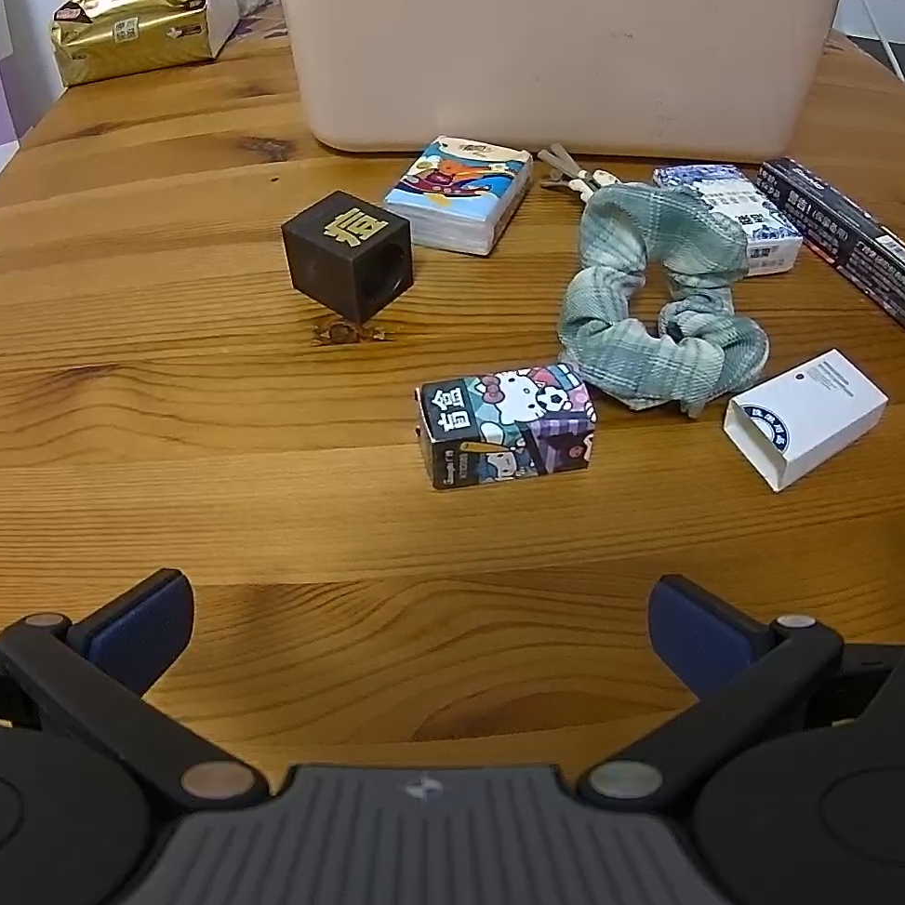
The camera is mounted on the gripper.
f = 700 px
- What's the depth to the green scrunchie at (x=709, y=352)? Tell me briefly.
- About 21.3 cm from the camera.
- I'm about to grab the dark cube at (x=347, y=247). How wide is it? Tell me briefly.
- 5.3 cm wide.
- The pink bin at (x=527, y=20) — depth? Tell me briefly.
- It's 27.3 cm away.
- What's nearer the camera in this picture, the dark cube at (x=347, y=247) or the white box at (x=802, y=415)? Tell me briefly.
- Should be the white box.
